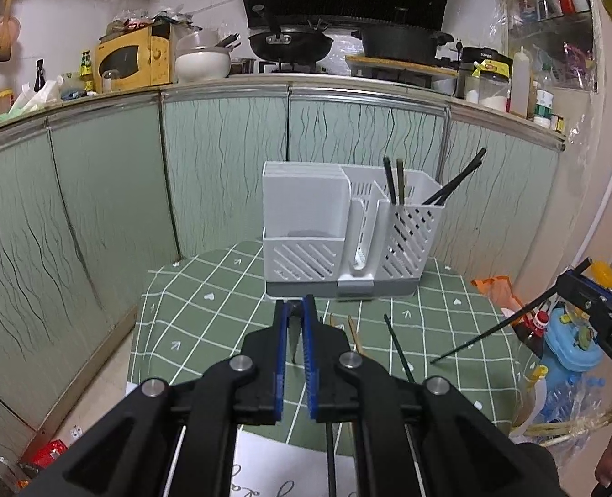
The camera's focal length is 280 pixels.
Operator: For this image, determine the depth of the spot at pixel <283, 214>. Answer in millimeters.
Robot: 354
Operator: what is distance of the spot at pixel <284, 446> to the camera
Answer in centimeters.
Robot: 22.7
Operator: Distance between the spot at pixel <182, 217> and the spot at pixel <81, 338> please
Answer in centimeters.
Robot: 58.2
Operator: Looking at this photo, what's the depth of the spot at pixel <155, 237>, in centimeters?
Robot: 91.4
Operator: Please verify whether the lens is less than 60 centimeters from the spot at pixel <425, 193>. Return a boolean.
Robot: true
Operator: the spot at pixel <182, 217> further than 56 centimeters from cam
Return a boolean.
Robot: true
